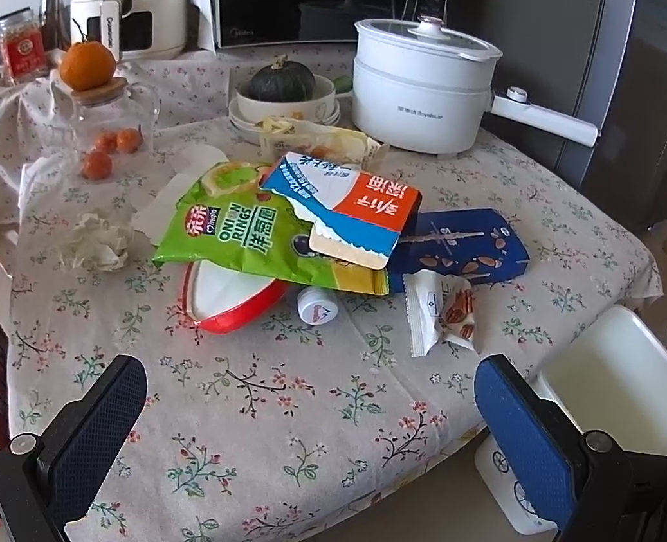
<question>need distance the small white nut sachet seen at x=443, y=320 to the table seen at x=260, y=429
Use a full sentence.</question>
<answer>Between the small white nut sachet seen at x=443, y=320 and the table seen at x=260, y=429, the distance is 18.1 centimeters.</answer>
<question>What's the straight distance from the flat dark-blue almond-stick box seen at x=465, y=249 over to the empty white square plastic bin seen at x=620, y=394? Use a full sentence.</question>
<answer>The distance of the flat dark-blue almond-stick box seen at x=465, y=249 from the empty white square plastic bin seen at x=620, y=394 is about 37.0 centimeters.</answer>
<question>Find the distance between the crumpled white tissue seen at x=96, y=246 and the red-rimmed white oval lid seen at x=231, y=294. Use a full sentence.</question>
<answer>Measured point to point, the crumpled white tissue seen at x=96, y=246 and the red-rimmed white oval lid seen at x=231, y=294 are 16.6 centimeters apart.</answer>
